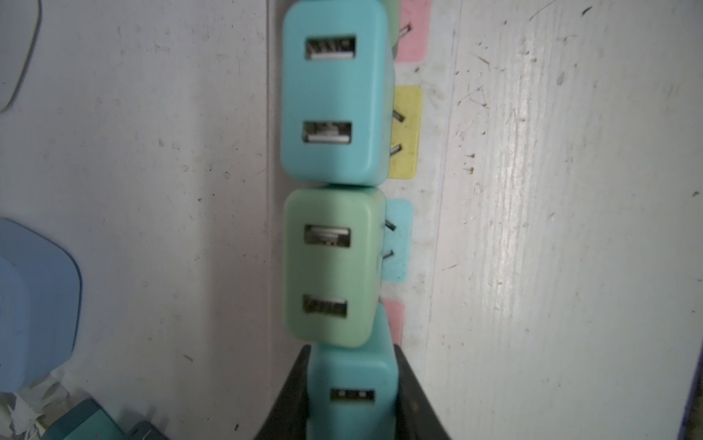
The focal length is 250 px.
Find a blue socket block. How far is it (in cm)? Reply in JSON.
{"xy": [352, 378], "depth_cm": 7.0}
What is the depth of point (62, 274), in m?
0.170
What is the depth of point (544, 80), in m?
0.115
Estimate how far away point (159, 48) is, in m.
0.147
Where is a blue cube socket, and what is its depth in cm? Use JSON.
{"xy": [338, 57], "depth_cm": 5.9}
